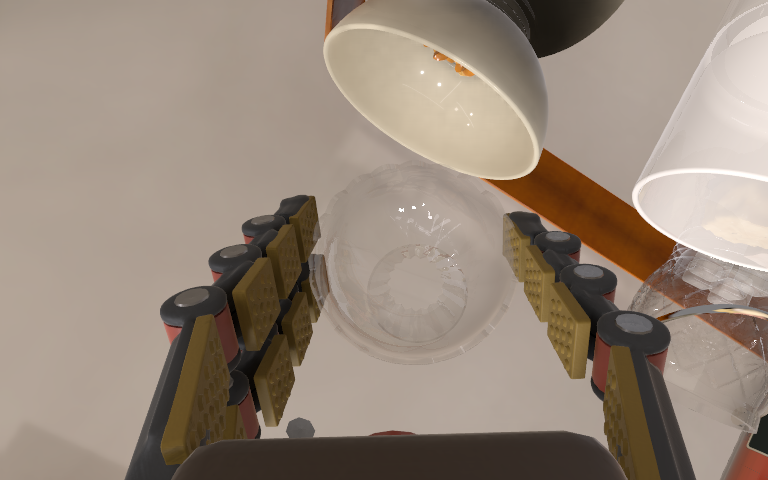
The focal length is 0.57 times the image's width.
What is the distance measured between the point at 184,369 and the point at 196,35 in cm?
48.4

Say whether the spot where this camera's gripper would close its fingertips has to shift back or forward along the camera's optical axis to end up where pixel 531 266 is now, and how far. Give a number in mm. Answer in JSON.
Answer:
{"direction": "back", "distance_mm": 27}

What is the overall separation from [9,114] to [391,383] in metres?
0.475

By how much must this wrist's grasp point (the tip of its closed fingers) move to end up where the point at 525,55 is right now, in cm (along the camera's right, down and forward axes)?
(6.2, -10.1, 5.9)

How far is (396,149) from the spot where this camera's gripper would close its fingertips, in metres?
0.360

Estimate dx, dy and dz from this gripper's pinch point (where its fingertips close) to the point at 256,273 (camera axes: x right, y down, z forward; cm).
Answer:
(-4.4, 0.2, -5.2)

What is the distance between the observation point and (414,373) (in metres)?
0.510

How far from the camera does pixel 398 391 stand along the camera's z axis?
0.506 m

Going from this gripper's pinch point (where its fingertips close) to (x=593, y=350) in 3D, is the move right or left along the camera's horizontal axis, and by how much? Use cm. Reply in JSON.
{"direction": "right", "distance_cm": 4.4}

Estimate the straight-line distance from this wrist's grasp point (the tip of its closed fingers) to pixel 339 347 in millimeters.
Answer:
350

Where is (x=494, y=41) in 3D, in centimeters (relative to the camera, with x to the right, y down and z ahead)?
(5.3, -9.6, 21.6)

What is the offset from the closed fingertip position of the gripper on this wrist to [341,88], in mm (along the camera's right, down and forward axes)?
(-41, -114, 148)

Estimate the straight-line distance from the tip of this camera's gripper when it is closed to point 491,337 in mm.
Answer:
395

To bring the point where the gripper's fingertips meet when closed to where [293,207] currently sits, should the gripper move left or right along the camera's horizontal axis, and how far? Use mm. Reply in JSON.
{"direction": "left", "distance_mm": 44}

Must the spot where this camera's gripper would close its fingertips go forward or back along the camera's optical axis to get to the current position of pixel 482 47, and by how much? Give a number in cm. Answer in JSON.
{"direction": "forward", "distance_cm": 4.4}

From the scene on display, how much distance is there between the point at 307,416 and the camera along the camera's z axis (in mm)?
486

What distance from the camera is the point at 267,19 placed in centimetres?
48.5

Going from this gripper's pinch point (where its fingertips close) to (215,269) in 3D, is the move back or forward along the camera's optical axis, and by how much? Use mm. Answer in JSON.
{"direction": "back", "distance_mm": 44}

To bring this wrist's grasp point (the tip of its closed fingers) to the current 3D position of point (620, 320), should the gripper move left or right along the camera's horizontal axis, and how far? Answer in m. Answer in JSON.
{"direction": "right", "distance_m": 0.044}

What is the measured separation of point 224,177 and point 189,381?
0.427 metres
